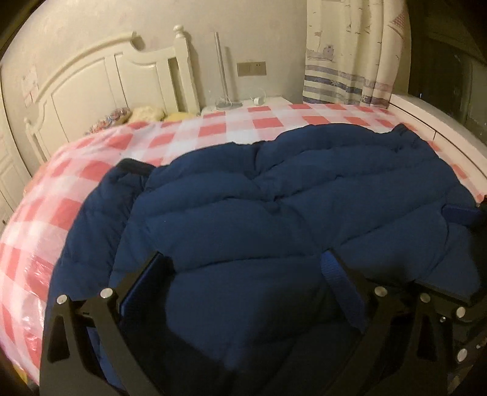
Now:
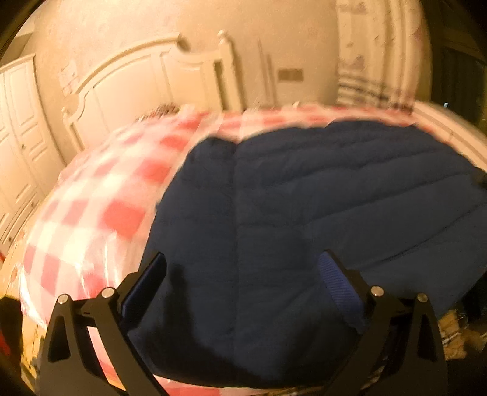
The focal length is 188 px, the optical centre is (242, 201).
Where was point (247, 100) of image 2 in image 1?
[205, 99]
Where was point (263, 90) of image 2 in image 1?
[221, 87]
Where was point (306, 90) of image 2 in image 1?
[269, 84]
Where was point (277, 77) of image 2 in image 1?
[237, 71]
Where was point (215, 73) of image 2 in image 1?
[170, 71]
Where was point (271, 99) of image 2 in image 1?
[231, 95]
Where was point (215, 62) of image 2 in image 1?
[170, 60]
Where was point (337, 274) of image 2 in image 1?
on the gripper
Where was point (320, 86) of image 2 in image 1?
[285, 80]
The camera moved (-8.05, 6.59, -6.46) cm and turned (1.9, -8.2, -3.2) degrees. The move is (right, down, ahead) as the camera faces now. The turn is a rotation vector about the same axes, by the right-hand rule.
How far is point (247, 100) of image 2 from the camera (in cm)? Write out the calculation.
In image 1: (205, 99)
Lens distortion: too large to triangulate
Depth ≈ 110.8 cm
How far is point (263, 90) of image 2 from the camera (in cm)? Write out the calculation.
In image 1: (221, 87)
Lens distortion: too large to triangulate
Depth ≈ 105.8 cm
